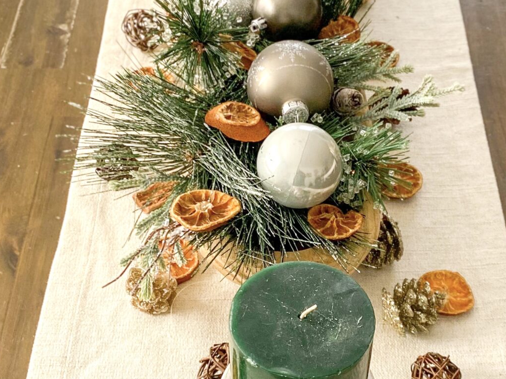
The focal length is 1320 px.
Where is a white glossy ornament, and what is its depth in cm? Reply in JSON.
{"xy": [299, 164], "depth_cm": 83.8}
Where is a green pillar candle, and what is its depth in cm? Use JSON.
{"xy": [300, 359], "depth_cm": 66.5}
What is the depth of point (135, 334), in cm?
90.6
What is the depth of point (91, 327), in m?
0.910
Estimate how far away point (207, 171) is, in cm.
89.3
